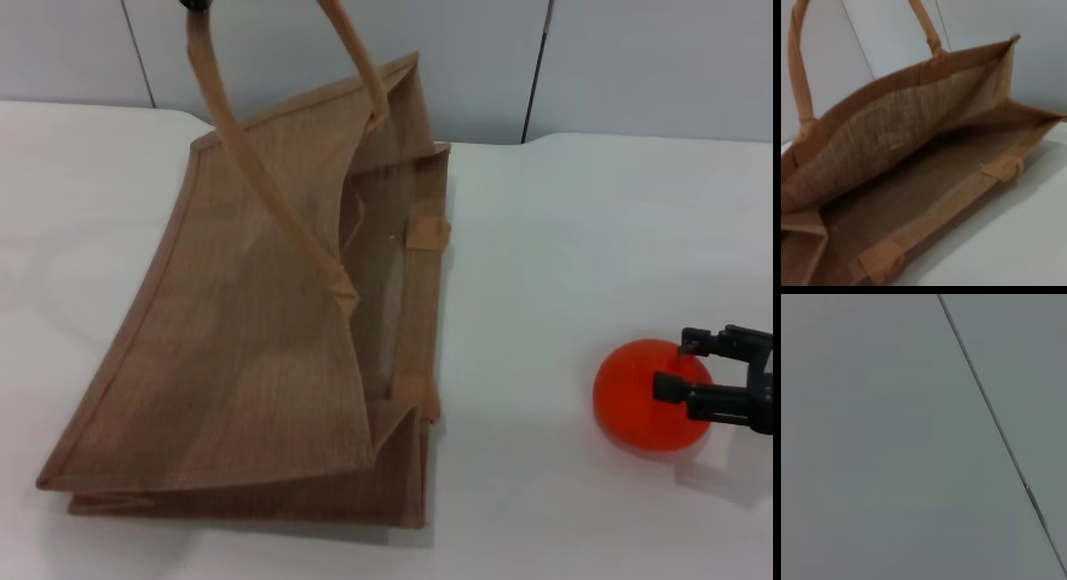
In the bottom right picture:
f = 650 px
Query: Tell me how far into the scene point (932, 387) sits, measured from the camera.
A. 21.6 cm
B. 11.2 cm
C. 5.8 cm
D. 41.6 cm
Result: D. 41.6 cm
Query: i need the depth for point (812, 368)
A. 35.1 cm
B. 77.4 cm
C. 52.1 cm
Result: A. 35.1 cm
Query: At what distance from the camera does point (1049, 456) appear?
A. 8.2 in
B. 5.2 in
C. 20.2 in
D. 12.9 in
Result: C. 20.2 in
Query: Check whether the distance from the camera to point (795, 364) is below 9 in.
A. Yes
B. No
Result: B. No
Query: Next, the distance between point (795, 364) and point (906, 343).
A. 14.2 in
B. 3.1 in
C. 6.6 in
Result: B. 3.1 in
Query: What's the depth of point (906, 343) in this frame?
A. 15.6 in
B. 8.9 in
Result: A. 15.6 in
